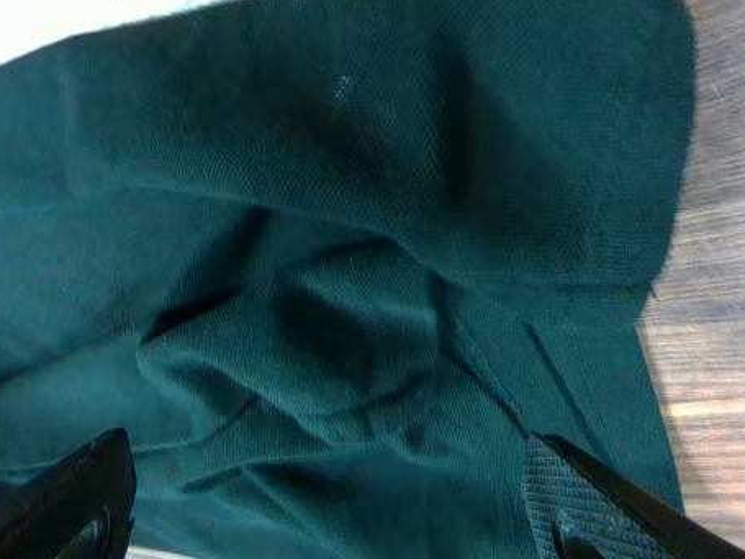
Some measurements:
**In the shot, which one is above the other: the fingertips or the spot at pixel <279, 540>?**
The fingertips appear above the spot at pixel <279, 540> in the shot.

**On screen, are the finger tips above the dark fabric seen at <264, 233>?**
No.

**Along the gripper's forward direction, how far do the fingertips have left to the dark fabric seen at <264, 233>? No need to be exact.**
To be level with the dark fabric seen at <264, 233>, the gripper must still advance 0.08 metres.

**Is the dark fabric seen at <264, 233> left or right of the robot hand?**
The dark fabric seen at <264, 233> lies to the gripper's left.

